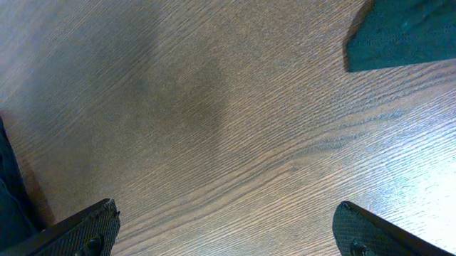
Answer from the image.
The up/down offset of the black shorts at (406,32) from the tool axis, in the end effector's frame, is sixty-four millimetres up.
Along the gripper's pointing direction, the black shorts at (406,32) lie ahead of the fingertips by one hundred twenty-six millimetres.
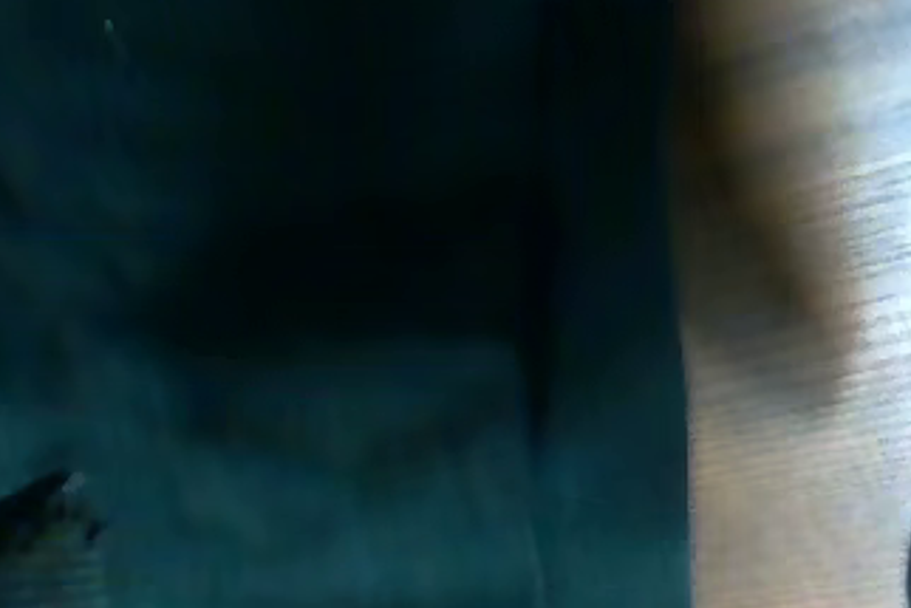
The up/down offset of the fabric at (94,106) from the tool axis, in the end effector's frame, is thirty-seven millimetres up.
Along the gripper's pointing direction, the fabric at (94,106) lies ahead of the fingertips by twenty-four millimetres.
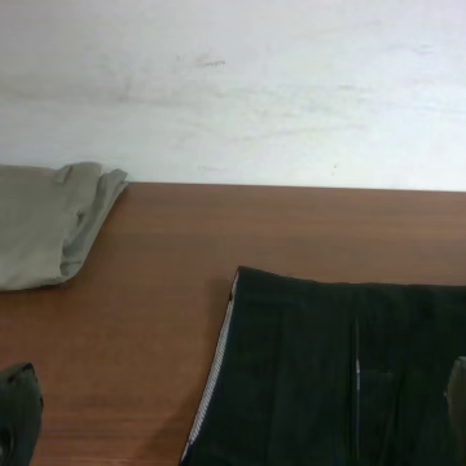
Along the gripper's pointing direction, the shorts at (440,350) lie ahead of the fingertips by one hundred ninety-seven millimetres.
